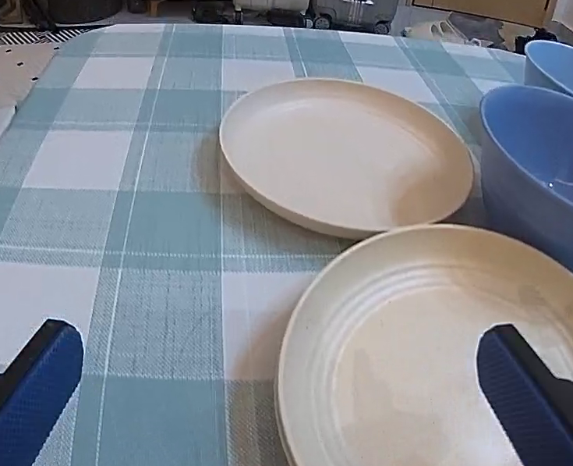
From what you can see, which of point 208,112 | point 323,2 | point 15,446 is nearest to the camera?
point 15,446

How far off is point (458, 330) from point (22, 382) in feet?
0.927

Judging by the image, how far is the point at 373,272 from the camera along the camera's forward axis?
312 millimetres

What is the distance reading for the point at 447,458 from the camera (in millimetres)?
240

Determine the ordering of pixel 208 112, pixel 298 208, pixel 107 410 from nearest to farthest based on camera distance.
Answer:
pixel 107 410
pixel 298 208
pixel 208 112

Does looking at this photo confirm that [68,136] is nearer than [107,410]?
No

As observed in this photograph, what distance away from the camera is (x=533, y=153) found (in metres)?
0.428

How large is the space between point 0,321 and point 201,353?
135mm

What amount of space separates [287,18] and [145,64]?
5.952 feet

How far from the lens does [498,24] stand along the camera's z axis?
107.75 inches

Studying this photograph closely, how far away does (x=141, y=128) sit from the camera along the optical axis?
0.446 metres

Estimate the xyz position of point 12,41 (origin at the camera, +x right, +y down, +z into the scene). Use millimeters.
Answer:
(-1160, -782, 1663)

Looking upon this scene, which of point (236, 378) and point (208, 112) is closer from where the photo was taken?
point (236, 378)

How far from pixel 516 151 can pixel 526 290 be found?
164 millimetres

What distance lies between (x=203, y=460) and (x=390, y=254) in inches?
7.01

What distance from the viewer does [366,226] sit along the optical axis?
0.351m

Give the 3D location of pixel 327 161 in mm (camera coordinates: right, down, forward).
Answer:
(37, -65, 435)

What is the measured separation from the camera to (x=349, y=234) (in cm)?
35.3

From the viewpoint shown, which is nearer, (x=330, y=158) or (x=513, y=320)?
(x=513, y=320)

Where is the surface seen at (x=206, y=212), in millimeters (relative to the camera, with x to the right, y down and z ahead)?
(-62, -16, 371)

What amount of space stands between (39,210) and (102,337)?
0.137 metres

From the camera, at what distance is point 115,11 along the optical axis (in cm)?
206.9

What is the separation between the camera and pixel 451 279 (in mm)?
327
